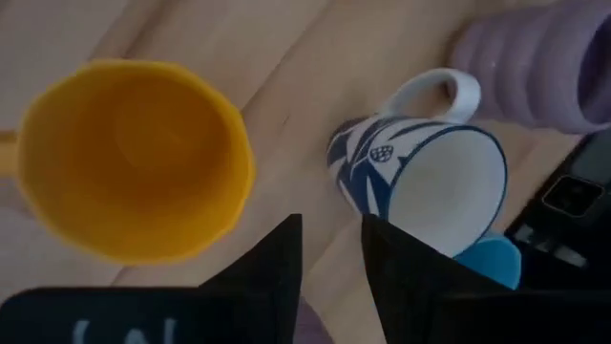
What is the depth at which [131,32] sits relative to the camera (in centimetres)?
18.8

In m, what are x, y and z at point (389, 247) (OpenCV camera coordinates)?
(0.021, 0.018, 0.077)

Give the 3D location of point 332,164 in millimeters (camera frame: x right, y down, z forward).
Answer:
(20, -8, 243)

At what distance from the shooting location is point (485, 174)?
180mm

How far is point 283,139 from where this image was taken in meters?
0.243

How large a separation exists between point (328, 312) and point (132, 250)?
0.239 m

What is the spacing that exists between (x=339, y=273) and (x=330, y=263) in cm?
1.8

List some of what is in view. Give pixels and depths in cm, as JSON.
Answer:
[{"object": "orange mug", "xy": [134, 157], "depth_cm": 20.7}]

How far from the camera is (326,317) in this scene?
0.322 m

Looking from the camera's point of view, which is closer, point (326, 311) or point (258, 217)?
point (258, 217)

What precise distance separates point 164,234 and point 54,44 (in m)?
0.134

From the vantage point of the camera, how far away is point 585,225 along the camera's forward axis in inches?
13.06

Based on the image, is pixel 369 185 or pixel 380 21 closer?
pixel 369 185

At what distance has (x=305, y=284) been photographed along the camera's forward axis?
11.72 inches

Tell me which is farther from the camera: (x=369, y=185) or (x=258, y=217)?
(x=258, y=217)

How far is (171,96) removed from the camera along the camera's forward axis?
0.202 metres

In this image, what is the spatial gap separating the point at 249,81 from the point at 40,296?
0.204 meters

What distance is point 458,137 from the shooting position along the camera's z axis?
16.3 cm
